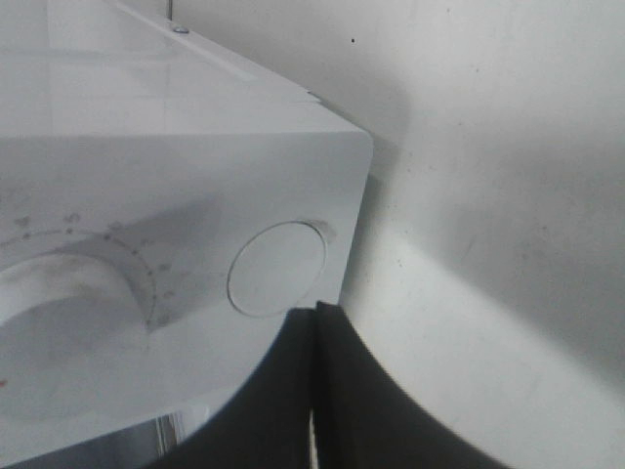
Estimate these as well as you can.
Input: Is the round button small enough across to fit a 6 cm opening? (yes/no)
Output: yes
Input: i need the depth for the round button
Reply in plain English.
Output: In camera coordinates, the round button has a depth of 15.4 cm.
